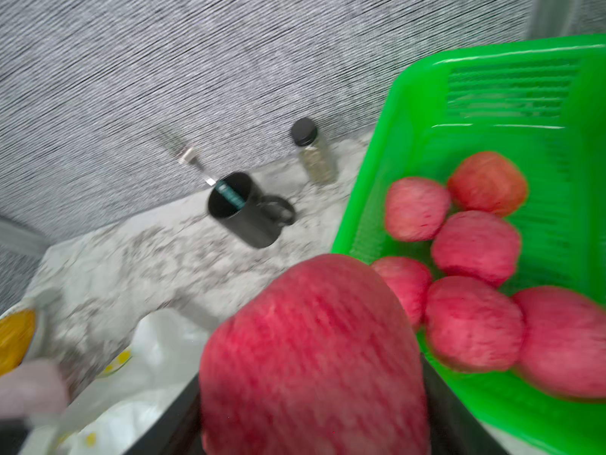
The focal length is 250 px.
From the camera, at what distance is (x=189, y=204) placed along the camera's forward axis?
1.914 ft

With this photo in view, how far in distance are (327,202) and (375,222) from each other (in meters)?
0.134

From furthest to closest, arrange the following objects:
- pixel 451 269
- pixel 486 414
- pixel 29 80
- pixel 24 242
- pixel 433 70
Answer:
pixel 24 242 > pixel 29 80 > pixel 433 70 > pixel 451 269 > pixel 486 414

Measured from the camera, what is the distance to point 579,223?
10.53 inches

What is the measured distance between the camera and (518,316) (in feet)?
0.642

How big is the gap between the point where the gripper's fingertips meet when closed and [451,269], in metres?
0.206

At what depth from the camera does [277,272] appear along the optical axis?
408mm

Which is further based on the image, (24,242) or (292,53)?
(24,242)

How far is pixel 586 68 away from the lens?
0.267 metres

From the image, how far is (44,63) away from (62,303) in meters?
0.464

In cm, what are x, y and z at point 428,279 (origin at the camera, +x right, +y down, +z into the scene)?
(12.5, 4.8, 24.8)

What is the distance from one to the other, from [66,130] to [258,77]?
0.398 meters

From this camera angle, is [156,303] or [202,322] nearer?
[202,322]

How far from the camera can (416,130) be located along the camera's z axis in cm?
38.8

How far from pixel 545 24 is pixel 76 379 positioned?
90.9 centimetres

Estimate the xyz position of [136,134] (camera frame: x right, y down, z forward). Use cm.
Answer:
(-32.9, -17.2, 52.0)

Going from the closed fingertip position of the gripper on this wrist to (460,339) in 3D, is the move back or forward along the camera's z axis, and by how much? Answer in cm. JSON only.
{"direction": "forward", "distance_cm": 9.9}

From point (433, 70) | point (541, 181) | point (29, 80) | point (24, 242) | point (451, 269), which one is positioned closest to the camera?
point (451, 269)

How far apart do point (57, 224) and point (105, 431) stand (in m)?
0.626

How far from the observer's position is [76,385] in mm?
478

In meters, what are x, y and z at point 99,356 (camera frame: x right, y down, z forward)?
(-0.365, 0.216, 0.487)

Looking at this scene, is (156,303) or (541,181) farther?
(156,303)

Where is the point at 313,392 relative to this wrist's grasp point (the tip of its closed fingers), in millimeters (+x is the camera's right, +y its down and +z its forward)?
(-3, -11, -35)

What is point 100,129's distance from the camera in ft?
1.675

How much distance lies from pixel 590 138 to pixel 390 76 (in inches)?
10.89

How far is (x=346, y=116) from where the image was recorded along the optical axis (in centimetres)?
47.1

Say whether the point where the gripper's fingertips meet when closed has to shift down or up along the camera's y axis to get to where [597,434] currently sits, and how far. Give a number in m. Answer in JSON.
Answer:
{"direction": "down", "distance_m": 0.077}
